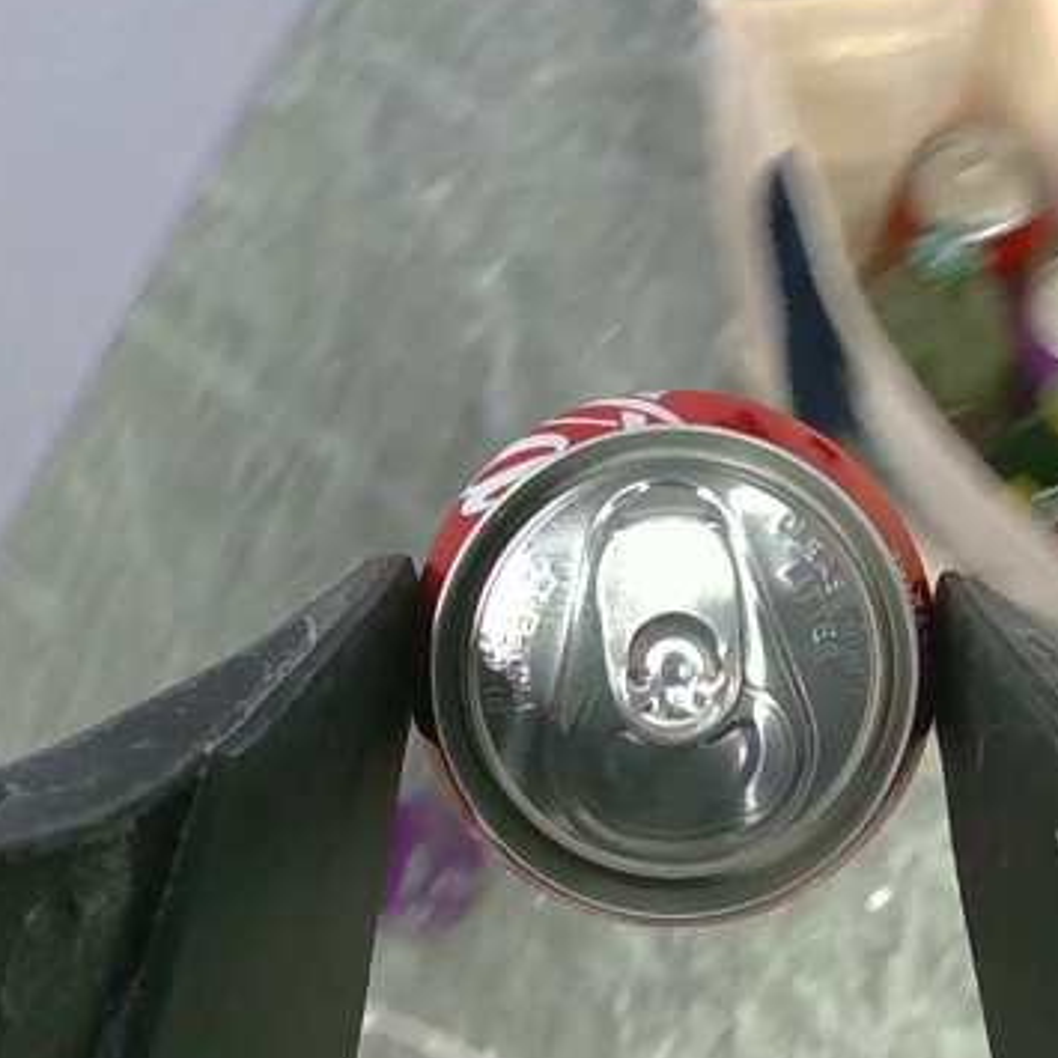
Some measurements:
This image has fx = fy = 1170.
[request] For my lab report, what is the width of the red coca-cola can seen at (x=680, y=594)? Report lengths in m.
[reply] 0.055
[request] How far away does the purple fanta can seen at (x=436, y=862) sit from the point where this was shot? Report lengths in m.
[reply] 0.473
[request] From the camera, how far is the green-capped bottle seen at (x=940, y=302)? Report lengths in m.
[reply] 0.418
